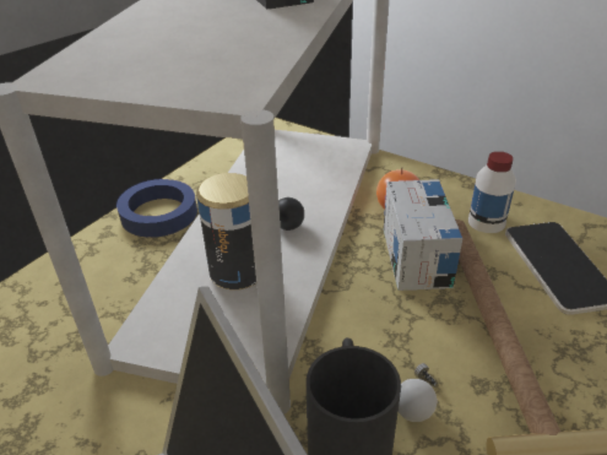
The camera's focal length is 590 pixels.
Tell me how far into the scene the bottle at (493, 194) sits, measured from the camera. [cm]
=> Around 75.1 cm.
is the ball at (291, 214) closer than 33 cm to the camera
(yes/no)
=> No.
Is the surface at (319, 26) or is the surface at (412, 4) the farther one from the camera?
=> The surface at (412, 4).
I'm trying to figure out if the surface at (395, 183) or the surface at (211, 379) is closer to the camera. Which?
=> The surface at (211, 379).
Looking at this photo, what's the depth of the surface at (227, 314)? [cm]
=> Around 65.1 cm.
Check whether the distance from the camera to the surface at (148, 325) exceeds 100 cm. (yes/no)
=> No.
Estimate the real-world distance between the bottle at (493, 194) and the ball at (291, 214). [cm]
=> Around 25.7 cm.
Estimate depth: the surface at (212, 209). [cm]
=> Around 61.2 cm.
